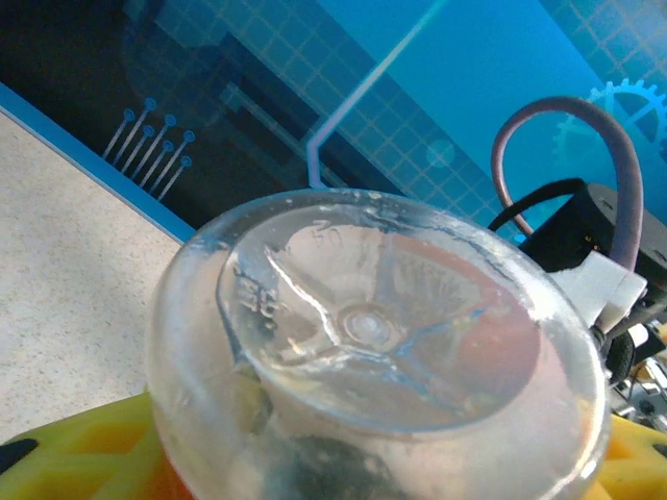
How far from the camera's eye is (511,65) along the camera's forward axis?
545mm

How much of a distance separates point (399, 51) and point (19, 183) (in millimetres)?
535

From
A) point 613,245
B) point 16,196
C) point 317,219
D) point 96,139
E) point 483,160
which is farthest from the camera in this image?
point 96,139

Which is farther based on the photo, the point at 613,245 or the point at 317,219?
the point at 613,245

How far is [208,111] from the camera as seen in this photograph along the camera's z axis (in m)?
0.620

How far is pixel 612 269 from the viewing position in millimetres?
144

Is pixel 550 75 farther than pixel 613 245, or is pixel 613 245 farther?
pixel 550 75

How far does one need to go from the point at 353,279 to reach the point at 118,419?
4.8cm

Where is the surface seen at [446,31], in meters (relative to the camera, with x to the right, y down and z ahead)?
(0.150, -0.289, 0.534)

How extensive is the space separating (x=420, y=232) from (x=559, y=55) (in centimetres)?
58.6

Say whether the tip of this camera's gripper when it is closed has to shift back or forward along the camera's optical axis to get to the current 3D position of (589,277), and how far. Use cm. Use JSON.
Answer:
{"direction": "forward", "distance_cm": 5.4}

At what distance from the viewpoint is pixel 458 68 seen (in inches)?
21.80

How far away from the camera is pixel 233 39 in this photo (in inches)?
22.30

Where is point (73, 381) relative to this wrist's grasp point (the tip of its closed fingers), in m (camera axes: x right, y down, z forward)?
(-0.271, 0.103, 0.323)

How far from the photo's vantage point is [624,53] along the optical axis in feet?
1.719

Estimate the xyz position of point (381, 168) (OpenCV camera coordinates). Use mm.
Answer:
(76, -127, 634)

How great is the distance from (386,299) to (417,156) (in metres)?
0.577

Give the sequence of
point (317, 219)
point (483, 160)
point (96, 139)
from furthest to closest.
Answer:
1. point (96, 139)
2. point (483, 160)
3. point (317, 219)

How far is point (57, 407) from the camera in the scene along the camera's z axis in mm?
391

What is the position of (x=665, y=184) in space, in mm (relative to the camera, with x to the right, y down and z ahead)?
(499, -97, 603)

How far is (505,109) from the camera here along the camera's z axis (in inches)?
22.56

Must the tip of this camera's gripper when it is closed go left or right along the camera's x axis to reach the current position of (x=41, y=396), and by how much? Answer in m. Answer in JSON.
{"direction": "left", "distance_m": 0.284}

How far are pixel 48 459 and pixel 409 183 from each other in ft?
2.036

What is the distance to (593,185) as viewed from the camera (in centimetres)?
17.7

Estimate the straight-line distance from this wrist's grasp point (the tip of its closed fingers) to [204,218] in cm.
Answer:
66.3

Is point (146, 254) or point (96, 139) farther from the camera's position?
point (96, 139)

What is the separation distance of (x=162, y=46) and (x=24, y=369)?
45.6cm
